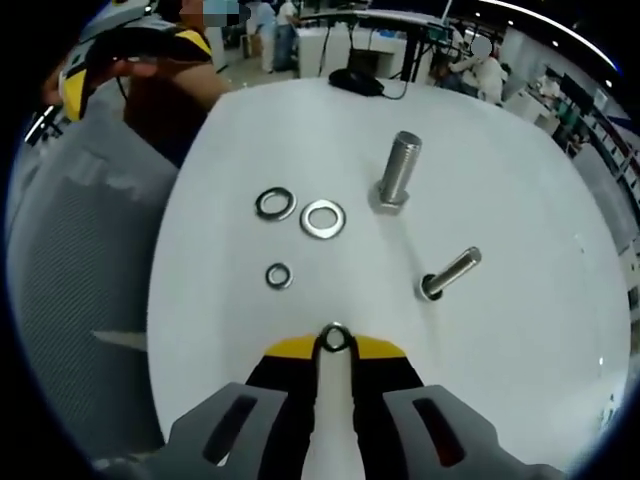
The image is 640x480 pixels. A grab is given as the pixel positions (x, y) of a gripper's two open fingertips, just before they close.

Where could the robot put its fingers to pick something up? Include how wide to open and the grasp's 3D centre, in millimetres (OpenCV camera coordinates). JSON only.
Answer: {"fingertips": [[377, 153], [426, 188]], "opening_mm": 47, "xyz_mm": [55, -56, 144]}

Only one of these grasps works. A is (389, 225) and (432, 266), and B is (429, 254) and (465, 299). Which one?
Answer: B

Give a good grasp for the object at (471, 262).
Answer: [[418, 264], [473, 287]]

